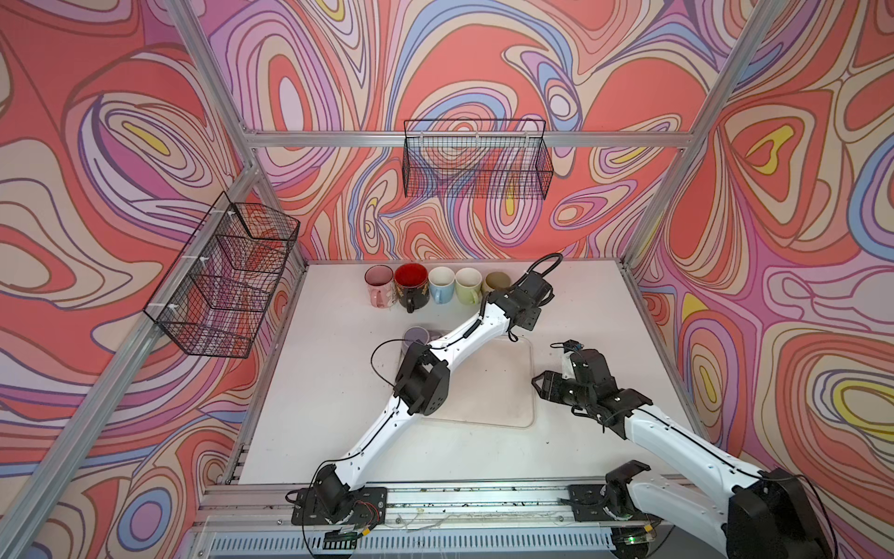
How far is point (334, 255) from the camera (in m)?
1.247
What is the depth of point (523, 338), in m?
1.020
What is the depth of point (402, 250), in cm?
123.6
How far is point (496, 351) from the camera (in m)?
0.997
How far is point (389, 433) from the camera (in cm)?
64.8
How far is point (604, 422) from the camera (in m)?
0.619
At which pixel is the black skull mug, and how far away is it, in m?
(412, 285), 1.020 m
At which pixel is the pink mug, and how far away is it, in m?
(379, 280), 1.064 m
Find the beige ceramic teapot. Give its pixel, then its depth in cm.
(490, 280), 109.2 cm
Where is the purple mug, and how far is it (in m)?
(415, 333), 0.940 m
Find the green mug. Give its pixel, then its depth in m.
(468, 286), 1.028 m
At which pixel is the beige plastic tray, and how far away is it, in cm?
(493, 385), 91.7 cm
